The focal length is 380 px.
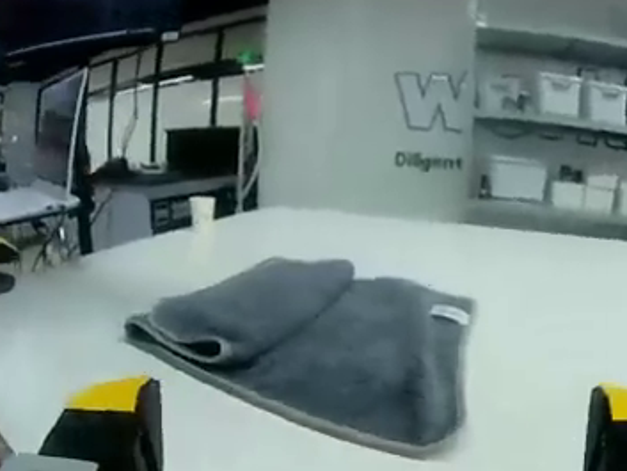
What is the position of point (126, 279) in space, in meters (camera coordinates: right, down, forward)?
(-0.330, 0.080, 0.601)

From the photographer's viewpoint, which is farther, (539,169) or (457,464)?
(539,169)

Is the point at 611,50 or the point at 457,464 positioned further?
the point at 611,50

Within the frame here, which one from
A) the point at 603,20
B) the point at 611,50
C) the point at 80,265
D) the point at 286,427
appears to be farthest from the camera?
the point at 603,20

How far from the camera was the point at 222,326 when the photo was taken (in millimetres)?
393

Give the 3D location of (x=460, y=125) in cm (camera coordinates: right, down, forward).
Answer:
(109.9, -83.1, 258.8)

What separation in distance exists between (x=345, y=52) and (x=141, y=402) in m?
3.129

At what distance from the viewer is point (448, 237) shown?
0.982 meters

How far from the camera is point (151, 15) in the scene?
1.869 feet

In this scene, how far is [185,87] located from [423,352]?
4390mm

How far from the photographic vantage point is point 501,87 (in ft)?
6.523

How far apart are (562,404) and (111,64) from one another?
5.875 m

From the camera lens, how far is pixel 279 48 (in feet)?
9.771

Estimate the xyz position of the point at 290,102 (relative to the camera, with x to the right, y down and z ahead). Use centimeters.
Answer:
(-21.4, -112.1, 304.3)

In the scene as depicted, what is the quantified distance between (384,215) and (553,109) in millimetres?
1559

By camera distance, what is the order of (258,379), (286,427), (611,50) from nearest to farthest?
(286,427)
(258,379)
(611,50)

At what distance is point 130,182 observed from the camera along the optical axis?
7.702ft

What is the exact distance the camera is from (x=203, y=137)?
363.5 cm

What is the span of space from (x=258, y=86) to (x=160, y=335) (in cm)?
308.3

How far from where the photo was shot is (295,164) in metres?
3.142

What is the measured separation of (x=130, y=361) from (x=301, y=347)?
0.629 feet

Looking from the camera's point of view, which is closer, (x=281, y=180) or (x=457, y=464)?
(x=457, y=464)

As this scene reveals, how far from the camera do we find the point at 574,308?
47.8 cm
